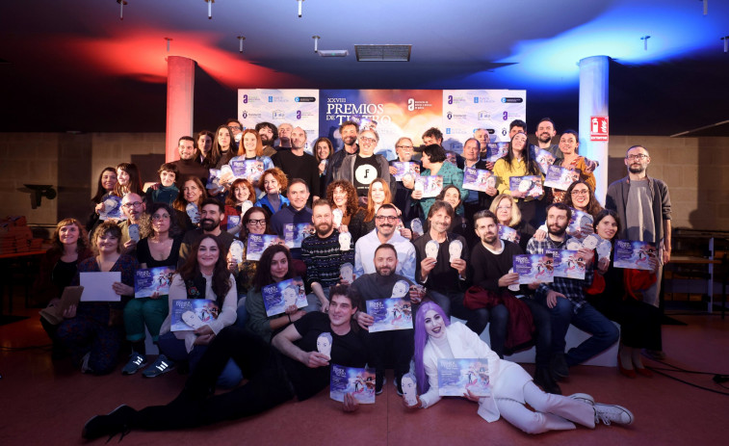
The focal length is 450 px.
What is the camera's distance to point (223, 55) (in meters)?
5.91

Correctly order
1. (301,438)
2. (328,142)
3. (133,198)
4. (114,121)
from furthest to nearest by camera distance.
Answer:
(114,121)
(328,142)
(133,198)
(301,438)

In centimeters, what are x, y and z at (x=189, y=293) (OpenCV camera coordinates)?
(-138, 55, 350)

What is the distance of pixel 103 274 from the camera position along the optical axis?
3748mm

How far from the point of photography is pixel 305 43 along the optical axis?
549 cm

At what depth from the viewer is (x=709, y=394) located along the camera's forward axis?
3.48 m

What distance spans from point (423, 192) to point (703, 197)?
9350 millimetres

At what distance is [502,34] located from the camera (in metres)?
5.13

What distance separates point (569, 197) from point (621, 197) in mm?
953

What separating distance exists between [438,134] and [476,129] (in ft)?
4.16

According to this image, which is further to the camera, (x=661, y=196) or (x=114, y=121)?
(x=114, y=121)

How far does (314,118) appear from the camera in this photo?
6.39 metres

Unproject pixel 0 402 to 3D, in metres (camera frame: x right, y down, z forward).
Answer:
(-2.58, 1.27, 3.16)

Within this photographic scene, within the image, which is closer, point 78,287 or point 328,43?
point 78,287

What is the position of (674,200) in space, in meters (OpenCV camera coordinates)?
(7.23, -0.52, 10.41)

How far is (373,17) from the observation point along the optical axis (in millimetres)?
4723

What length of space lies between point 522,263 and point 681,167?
9327mm

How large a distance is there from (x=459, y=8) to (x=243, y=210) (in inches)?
116

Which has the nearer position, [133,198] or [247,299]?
[247,299]

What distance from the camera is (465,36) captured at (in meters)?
5.20

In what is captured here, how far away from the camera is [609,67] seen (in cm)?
614

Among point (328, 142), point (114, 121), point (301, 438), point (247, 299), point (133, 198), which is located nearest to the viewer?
point (301, 438)

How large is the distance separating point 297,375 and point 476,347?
4.18ft
